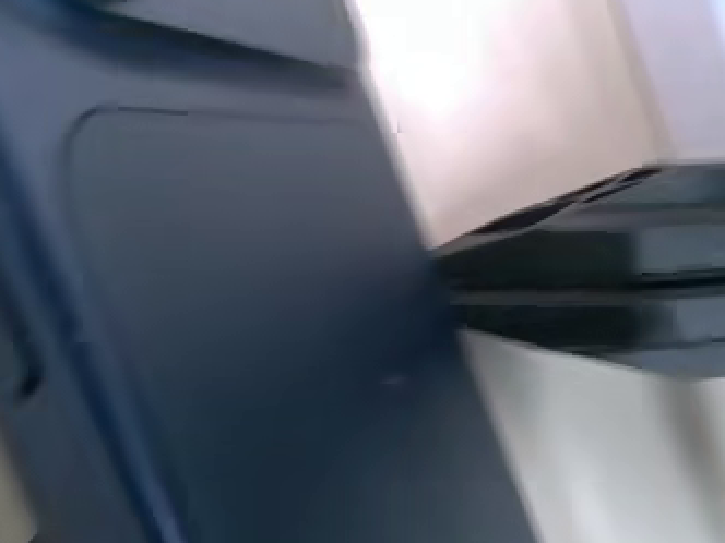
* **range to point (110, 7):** 2.7 inches
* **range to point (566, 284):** 4.6 inches
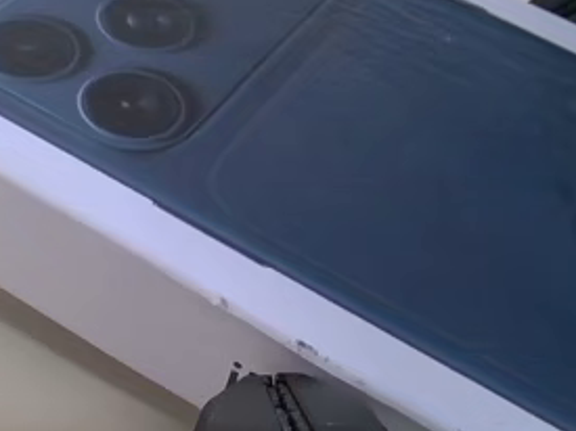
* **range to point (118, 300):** 4.2 inches
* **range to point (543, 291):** 4.3 inches
